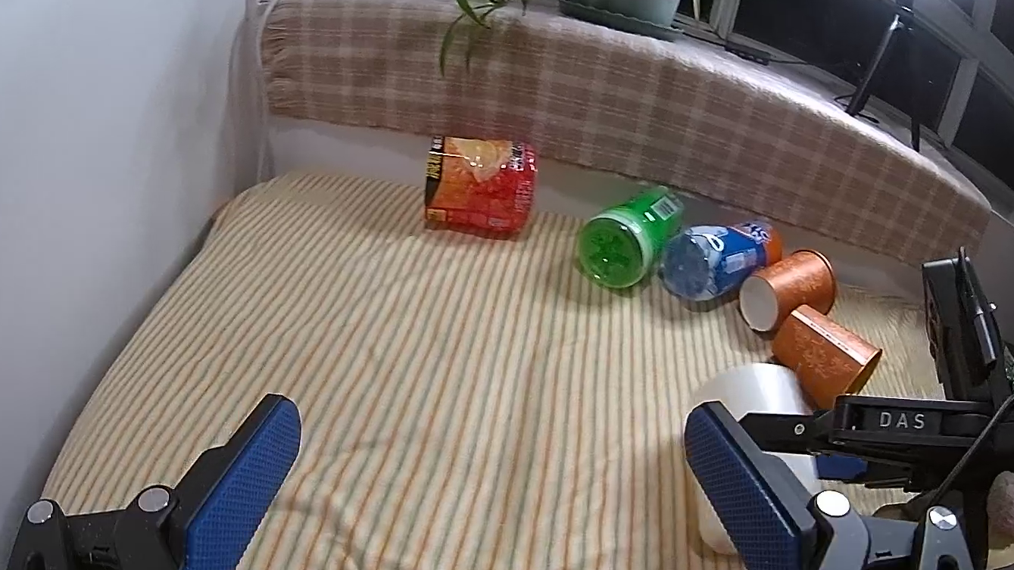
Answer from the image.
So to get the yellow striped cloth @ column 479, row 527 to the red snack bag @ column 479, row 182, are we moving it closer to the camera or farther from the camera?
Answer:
farther
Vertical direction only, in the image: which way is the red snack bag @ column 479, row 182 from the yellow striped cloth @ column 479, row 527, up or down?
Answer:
up
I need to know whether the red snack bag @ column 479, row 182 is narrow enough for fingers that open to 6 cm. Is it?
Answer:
no
